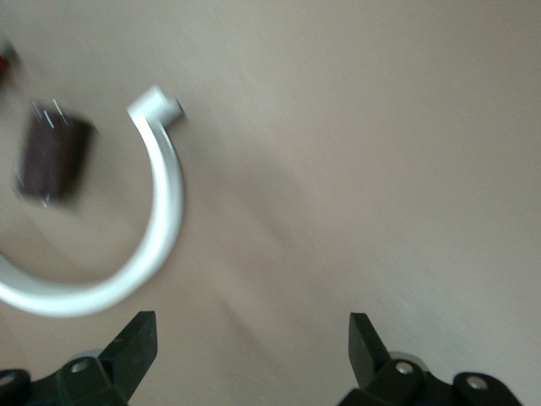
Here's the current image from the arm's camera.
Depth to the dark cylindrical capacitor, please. 8.3 inches
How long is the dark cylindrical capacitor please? 2.4 inches
